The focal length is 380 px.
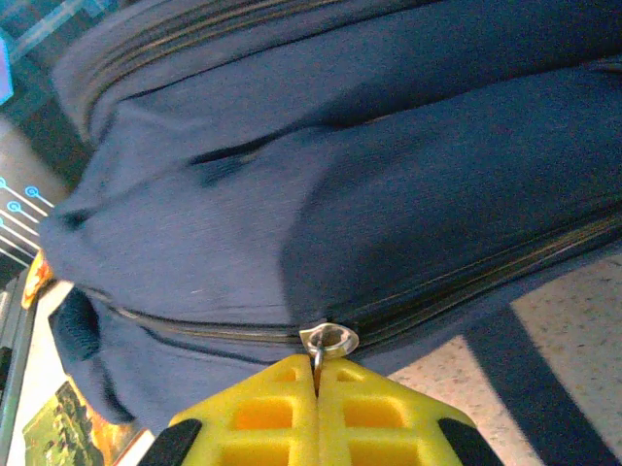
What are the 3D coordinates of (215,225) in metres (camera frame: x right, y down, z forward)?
(-0.023, -0.003, 0.090)

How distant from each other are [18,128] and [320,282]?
2.218ft

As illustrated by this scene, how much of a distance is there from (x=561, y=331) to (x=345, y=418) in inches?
6.64

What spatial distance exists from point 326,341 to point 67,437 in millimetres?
320

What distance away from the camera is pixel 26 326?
50.2 centimetres

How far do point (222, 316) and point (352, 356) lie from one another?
0.114ft

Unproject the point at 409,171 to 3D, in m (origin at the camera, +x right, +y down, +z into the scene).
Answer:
(0.023, -0.015, 0.088)

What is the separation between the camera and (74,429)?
302 millimetres

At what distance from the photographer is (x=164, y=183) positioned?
0.313 feet

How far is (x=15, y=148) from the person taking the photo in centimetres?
57.6

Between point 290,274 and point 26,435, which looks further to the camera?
point 26,435

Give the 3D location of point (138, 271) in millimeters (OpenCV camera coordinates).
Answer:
(-45, 9, 99)

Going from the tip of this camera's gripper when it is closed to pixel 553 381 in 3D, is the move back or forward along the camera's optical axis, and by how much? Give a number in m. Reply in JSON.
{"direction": "forward", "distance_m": 0.082}

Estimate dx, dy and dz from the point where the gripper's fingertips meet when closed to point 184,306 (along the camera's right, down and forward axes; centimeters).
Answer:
(-3.4, -1.7, 0.4)

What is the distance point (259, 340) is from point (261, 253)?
0.024m

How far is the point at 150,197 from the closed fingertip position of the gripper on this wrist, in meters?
0.062

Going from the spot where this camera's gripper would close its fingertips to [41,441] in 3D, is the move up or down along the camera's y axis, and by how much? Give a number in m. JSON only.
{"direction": "down", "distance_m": 0.138}

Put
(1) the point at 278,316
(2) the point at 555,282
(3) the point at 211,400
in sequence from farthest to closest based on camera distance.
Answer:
(2) the point at 555,282, (1) the point at 278,316, (3) the point at 211,400

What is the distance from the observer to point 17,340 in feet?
1.610

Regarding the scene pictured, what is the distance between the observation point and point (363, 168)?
0.289ft

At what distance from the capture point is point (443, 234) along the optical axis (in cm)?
9.0

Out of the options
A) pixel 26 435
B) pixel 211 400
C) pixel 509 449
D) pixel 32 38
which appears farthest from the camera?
pixel 32 38

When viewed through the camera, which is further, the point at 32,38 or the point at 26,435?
the point at 32,38

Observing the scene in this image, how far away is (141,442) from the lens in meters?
0.255

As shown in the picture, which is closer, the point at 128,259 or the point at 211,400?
the point at 211,400

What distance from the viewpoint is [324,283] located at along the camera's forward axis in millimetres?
89
